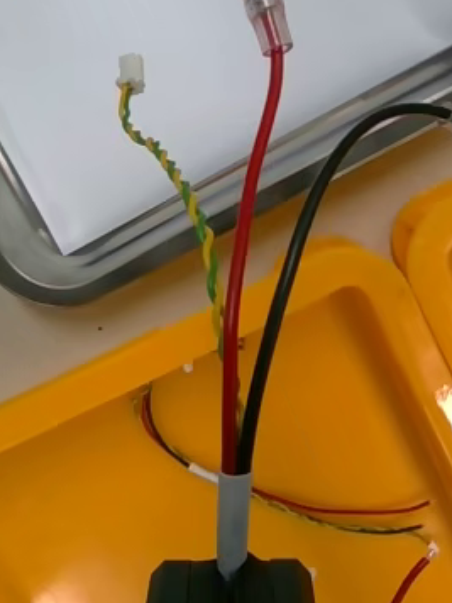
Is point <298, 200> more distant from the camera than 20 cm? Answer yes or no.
Yes.
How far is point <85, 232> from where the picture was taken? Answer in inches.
About 12.3 in.
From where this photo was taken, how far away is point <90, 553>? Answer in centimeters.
About 35.8 cm.
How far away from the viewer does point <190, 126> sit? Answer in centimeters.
About 29.6 cm.
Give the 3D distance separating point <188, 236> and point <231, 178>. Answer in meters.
About 0.037 m.
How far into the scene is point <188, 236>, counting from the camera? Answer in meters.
About 0.283 m.
